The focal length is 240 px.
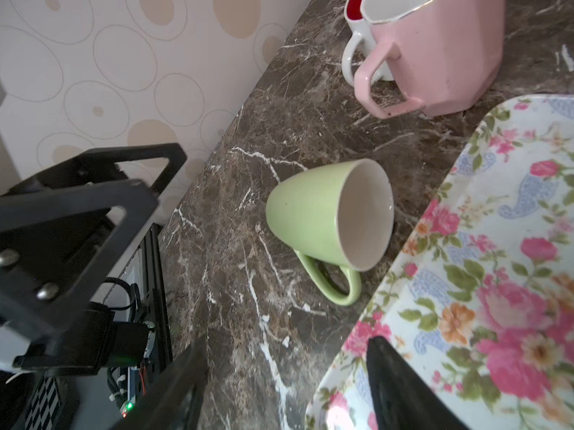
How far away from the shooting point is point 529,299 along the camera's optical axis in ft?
0.479

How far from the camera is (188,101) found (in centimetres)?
55.1

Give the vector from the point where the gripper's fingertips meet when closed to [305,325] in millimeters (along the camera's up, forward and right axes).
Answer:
(-54, 147, 18)

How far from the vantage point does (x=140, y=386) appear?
1.238 feet

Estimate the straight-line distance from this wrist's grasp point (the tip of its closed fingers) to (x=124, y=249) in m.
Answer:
0.095

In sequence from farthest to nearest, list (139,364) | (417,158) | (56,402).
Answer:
(56,402), (139,364), (417,158)

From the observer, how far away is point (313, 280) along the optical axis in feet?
0.793

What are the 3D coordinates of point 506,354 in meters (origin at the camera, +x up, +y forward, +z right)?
(-0.078, 0.144, 0.131)

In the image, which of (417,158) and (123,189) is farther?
(417,158)

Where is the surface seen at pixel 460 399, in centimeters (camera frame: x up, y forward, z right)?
(-10.7, 15.0, 10.8)

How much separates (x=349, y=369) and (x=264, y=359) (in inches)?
4.02

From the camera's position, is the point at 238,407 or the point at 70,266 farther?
the point at 238,407

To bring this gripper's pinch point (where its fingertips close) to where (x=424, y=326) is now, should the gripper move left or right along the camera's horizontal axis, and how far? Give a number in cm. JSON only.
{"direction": "right", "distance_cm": 9.9}

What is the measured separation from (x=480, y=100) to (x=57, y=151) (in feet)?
2.260

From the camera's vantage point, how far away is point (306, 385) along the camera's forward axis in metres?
0.221

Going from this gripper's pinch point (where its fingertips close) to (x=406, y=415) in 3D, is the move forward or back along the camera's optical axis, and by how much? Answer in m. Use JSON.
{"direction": "back", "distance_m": 0.029}

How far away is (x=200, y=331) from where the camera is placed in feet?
1.152

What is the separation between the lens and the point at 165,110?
1.767 ft

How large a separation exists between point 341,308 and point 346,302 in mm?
19

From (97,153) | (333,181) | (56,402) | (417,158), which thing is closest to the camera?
(333,181)

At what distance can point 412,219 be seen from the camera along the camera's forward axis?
21.2 centimetres

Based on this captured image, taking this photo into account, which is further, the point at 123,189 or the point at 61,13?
the point at 61,13

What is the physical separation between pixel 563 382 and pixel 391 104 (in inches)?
9.78

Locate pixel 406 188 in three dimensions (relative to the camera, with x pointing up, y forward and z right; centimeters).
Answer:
(2.3, 22.6, 11.2)

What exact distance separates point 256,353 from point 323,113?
0.303m

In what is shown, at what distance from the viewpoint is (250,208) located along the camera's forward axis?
14.92 inches

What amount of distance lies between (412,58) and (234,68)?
499 millimetres
